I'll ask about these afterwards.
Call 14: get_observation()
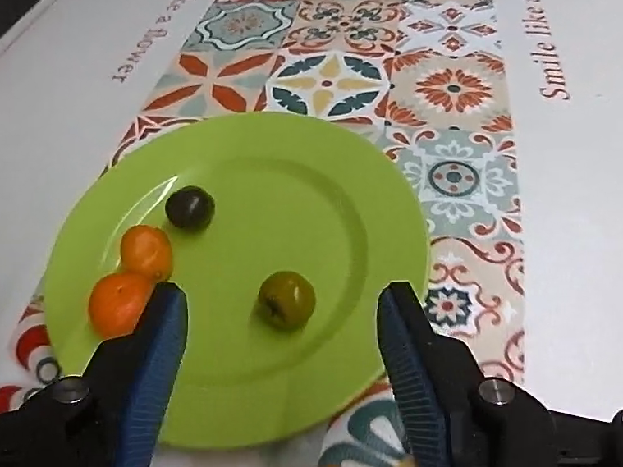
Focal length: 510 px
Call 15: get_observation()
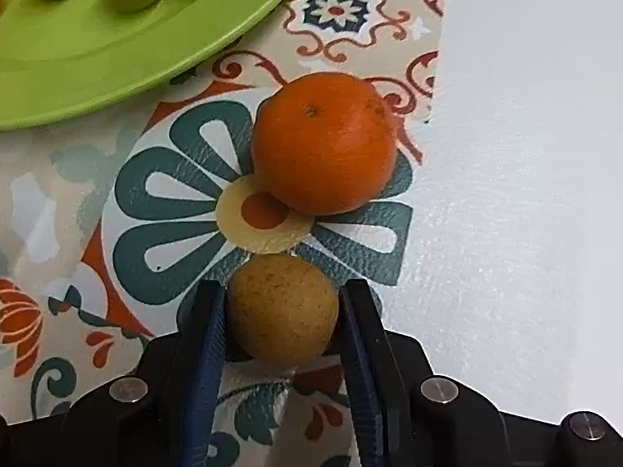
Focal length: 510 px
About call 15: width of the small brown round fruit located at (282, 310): 0.024 metres
